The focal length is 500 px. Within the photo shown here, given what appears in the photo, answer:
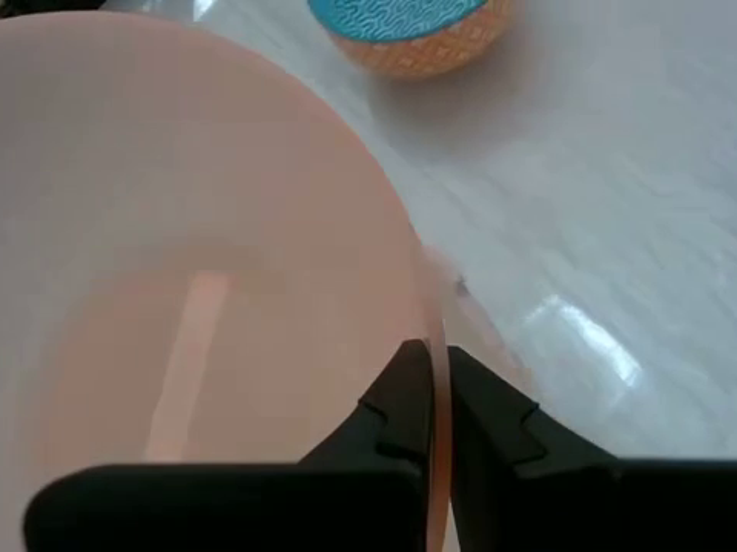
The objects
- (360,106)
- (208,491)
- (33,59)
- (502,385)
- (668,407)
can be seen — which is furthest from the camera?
(360,106)

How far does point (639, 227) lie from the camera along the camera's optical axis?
251 mm

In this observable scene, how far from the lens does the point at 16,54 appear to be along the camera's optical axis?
13.2 cm

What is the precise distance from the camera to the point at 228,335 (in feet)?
0.520

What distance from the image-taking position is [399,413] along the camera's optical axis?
0.230 feet

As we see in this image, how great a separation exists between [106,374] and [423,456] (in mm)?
138

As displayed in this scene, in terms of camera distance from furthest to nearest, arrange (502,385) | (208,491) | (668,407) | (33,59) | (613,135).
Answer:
(613,135) > (668,407) > (33,59) > (502,385) > (208,491)

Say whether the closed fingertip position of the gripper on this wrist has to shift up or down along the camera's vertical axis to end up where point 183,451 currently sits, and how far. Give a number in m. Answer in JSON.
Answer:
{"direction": "down", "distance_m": 0.036}

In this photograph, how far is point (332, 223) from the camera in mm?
135

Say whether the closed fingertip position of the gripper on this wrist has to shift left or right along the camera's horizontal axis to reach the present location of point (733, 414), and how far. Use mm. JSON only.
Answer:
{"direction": "right", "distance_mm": 144}

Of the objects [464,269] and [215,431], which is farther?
[464,269]

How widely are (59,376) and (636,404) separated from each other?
9.18 inches

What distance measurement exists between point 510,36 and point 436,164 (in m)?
0.104

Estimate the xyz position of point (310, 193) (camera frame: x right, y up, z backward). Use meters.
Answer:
(-0.015, 0.022, -0.135)

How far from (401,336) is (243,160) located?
6.7 cm

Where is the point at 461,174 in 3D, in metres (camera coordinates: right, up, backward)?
(0.057, 0.062, -0.302)

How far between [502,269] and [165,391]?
182 mm

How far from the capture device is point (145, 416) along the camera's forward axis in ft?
0.527

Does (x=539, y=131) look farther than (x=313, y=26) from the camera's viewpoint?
No

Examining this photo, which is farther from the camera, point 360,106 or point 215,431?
point 360,106

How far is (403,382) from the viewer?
0.082 m

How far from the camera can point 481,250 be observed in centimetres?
28.0

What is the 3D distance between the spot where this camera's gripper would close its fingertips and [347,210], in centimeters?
4.5

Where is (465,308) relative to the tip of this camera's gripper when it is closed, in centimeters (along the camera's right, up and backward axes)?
(3.9, 0.1, -16.2)

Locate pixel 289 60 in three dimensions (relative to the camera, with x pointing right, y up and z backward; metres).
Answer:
(-0.063, 0.172, -0.400)

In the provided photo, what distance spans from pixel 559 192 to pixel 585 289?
0.059 metres

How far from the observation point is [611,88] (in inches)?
11.19
